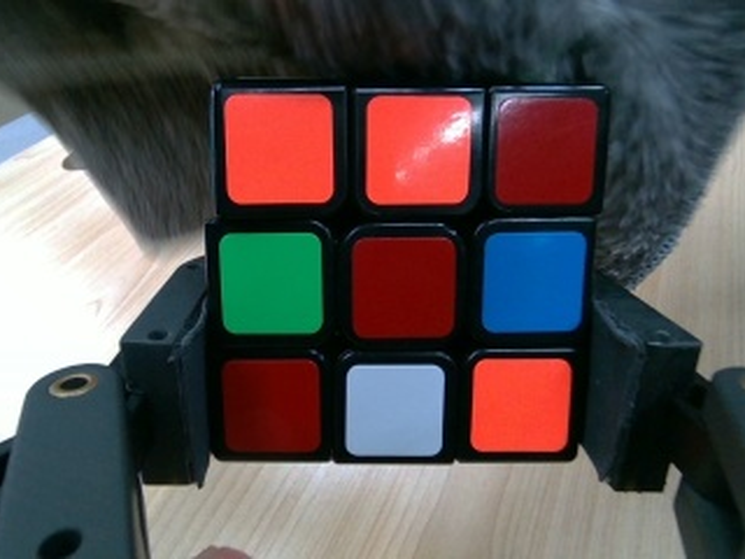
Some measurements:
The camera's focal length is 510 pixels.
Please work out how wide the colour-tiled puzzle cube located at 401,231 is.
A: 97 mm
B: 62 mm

B: 62 mm

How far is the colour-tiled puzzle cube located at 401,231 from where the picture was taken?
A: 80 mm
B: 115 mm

A: 80 mm

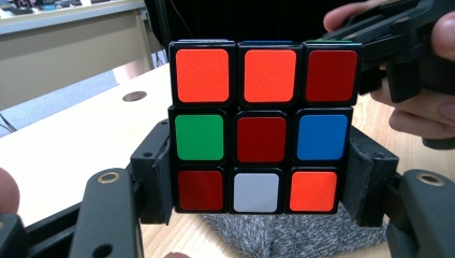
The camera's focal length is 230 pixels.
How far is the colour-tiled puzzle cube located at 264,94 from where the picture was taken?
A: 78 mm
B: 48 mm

A: 78 mm

